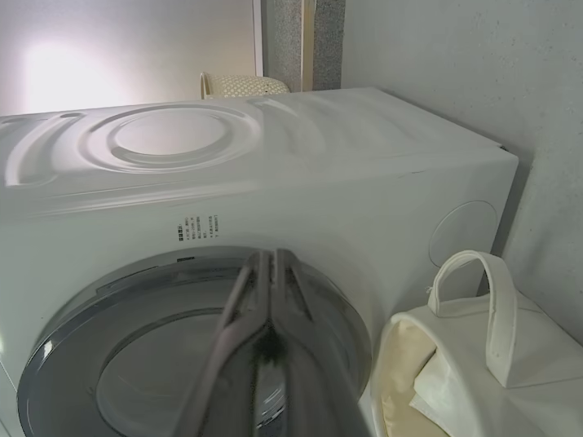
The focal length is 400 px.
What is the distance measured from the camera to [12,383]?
0.484 metres

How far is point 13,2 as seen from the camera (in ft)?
3.285

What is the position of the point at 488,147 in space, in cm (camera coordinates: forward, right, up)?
(55.9, 26.9, 9.8)

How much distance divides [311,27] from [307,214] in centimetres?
71.7

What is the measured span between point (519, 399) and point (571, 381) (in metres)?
0.072

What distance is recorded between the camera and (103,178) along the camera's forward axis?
450 mm

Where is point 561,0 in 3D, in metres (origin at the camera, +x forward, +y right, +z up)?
(0.480, 0.327, 0.265)

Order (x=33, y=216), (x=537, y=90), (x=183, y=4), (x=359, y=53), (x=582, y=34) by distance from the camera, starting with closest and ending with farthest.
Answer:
(x=33, y=216) → (x=582, y=34) → (x=537, y=90) → (x=359, y=53) → (x=183, y=4)

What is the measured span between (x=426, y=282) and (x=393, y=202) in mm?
163

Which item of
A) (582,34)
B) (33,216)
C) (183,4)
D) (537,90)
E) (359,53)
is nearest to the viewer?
(33,216)

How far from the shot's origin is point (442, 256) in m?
0.591

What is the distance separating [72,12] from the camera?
1.061 meters

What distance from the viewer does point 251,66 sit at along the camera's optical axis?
1.309m

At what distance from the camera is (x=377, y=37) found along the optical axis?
2.936 feet

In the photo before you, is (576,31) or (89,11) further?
(89,11)

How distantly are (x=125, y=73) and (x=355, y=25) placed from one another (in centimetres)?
70.2

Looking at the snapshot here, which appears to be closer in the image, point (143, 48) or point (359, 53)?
point (359, 53)

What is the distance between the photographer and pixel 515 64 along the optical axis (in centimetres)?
55.9

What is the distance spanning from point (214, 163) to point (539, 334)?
0.438m

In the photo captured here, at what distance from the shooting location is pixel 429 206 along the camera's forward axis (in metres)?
0.540

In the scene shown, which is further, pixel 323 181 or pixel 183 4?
pixel 183 4

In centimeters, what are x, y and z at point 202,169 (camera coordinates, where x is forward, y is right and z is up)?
(46.6, -10.7, 5.9)

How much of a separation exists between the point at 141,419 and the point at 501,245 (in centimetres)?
61.7
